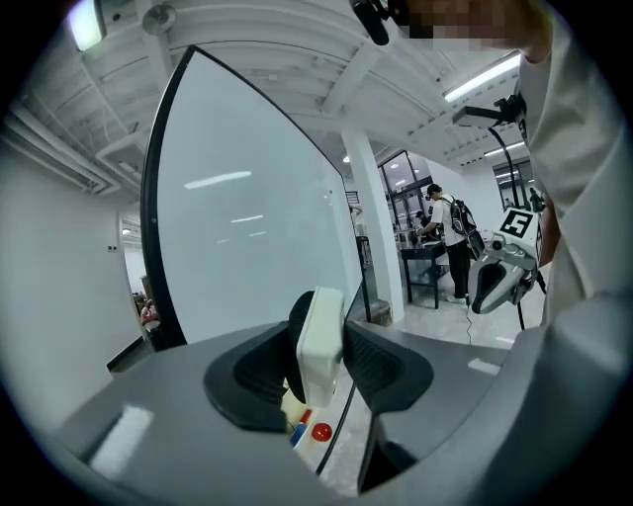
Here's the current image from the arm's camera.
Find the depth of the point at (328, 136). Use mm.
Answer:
Around 3675 millimeters.
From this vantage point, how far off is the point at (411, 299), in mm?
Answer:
Around 2003 millimeters.
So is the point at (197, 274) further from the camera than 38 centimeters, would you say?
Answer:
Nope.
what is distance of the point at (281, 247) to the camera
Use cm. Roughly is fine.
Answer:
Around 34 centimeters.
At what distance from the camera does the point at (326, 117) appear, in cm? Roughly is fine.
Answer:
Around 143 centimeters.
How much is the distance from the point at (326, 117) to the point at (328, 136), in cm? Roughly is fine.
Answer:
Around 283 centimeters.
